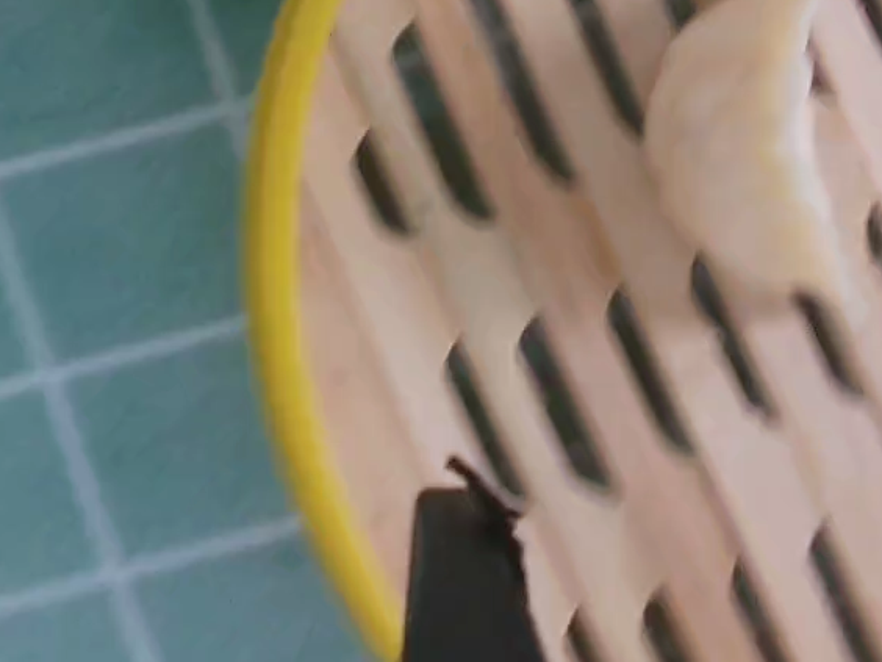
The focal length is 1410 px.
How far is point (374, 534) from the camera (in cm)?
20.8
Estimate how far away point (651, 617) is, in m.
0.223
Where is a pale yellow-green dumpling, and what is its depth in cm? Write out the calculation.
Location: (734, 163)
Edges: (645, 145), (813, 132)
Size in pixels = √((813 - 645)² + (145 - 132)²) = 169 px
Real size ≈ 2.4 cm
Depth = focal length × real size / size in pixels = 1410 × 2.4 / 169 = 20.0 cm
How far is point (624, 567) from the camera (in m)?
0.221
